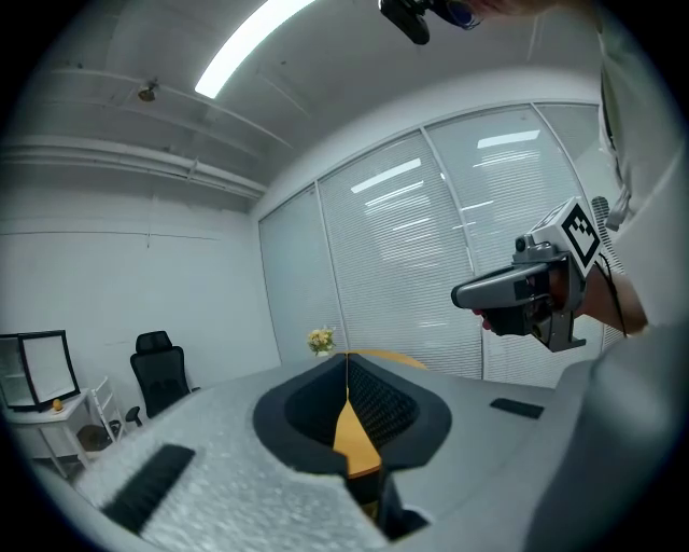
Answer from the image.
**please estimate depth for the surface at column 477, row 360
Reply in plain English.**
Its depth is about 2.9 ft.

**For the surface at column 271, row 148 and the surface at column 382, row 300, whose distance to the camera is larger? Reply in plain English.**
It's the surface at column 271, row 148.

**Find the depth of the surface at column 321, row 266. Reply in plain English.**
Close to 5.1 ft.

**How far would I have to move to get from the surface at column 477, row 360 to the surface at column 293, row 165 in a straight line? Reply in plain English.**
It comes to 8.8 ft.

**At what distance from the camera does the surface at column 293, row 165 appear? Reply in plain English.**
Its depth is about 5.7 ft.

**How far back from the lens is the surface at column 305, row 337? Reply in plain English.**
I'd say 5.5 ft.

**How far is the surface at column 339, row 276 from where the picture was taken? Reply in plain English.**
Depth: 4.8 ft.

